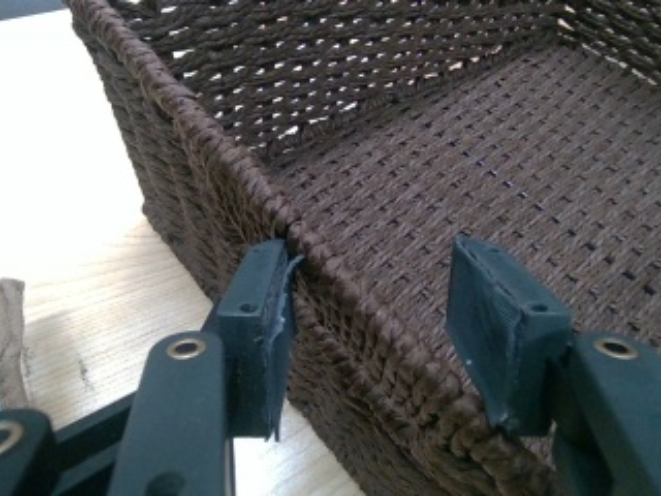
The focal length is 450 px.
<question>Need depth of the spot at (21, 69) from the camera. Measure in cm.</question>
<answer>The depth is 30.8cm.</answer>
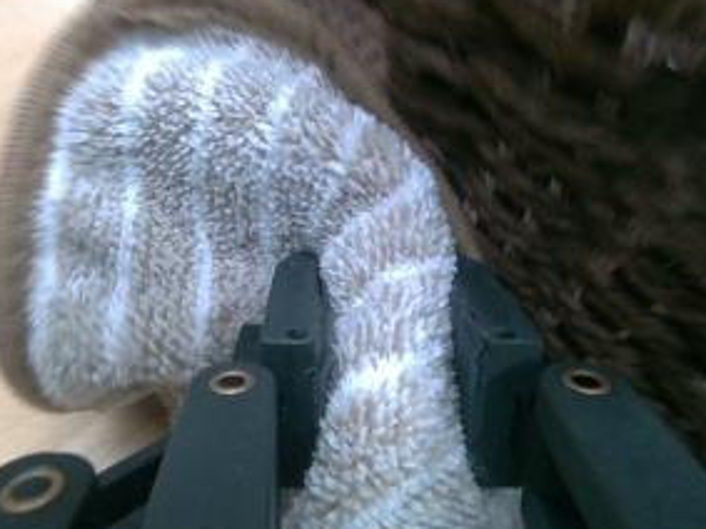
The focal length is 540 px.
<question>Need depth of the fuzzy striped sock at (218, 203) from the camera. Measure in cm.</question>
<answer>The depth is 9.7cm.</answer>
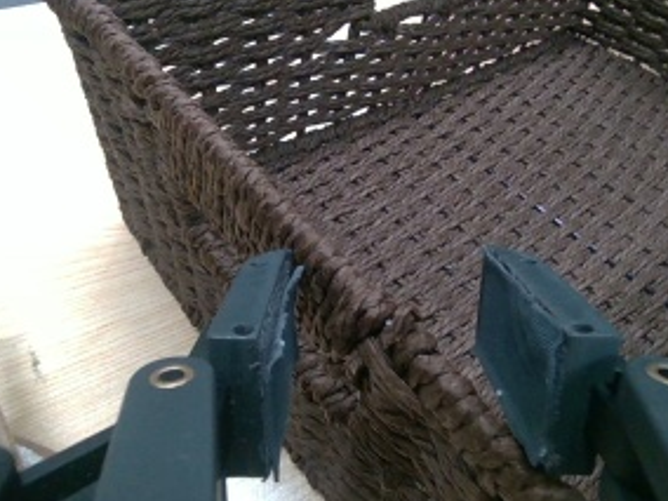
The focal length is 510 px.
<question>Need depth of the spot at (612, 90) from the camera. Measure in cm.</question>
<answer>The depth is 35.0cm.</answer>
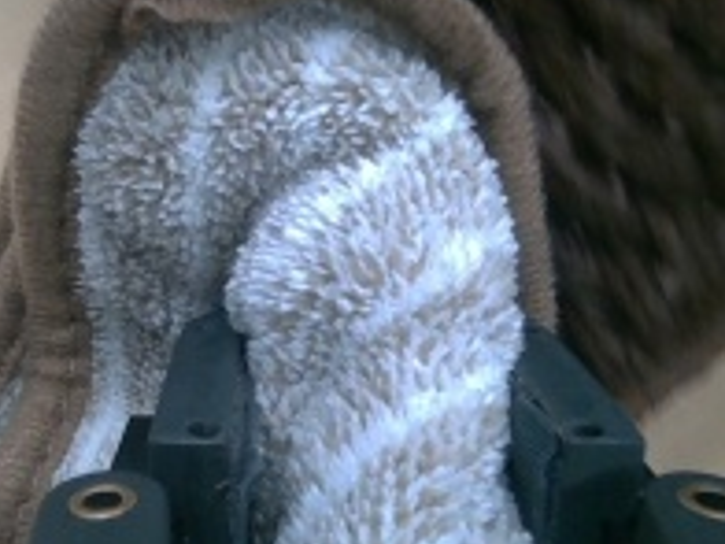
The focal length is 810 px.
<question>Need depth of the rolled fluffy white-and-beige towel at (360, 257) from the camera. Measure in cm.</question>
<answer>The depth is 8.8cm.</answer>
